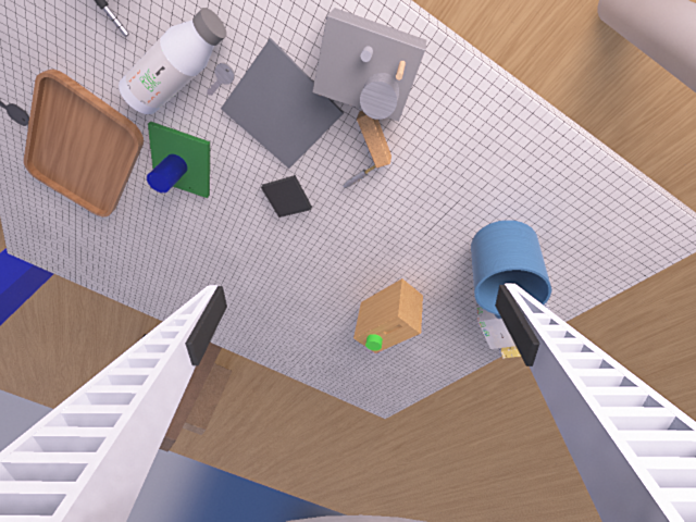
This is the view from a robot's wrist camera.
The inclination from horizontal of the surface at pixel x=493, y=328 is 0°.
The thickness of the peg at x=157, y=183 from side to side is 1.2 inches.
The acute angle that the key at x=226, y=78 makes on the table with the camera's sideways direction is 42°.
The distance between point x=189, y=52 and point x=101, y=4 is 4.5 inches.
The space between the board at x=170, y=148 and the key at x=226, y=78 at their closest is 2.5 inches.
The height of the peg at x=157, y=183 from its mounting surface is 1.9 inches.
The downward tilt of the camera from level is 45°.
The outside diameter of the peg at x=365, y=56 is 0.4 inches.
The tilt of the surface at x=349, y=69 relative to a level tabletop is 0°.
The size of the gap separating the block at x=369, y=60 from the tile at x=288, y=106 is 0.2 inches.
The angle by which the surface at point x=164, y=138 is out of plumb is 90°.
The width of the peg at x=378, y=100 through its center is 1.4 inches.
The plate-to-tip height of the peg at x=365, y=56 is 0.5 inches.
